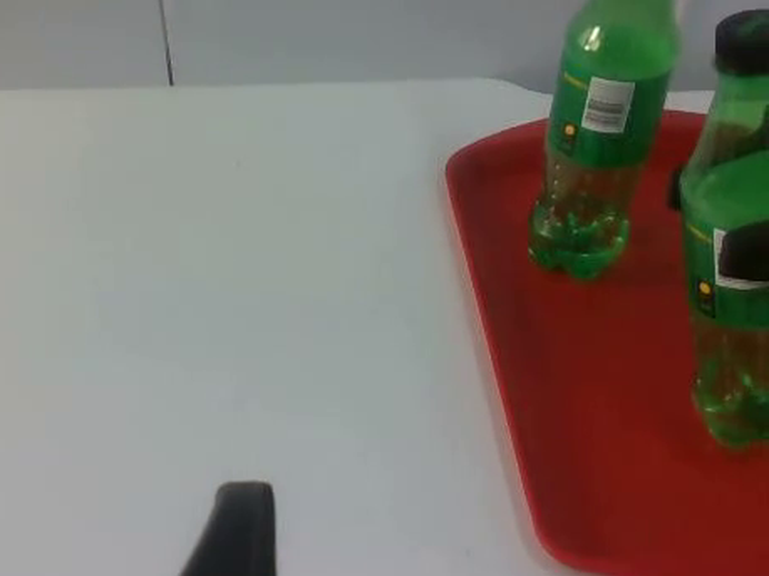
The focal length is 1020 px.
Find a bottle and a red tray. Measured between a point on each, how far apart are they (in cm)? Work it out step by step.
Bottle: pixel (622, 41), depth: about 55.5 cm
Red tray: pixel (637, 498), depth: about 54.1 cm
Difference across the image: about 24.2 cm
Depth difference = 55.5 - 54.1 = 1.4 cm
Total distance = sqrt(difference across the image^2 + depth difference^2) = sqrt(24.2^2 + 1.4^2) = 24.2 cm
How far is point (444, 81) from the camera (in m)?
0.850
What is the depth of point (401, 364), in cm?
62.0
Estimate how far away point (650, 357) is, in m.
0.613
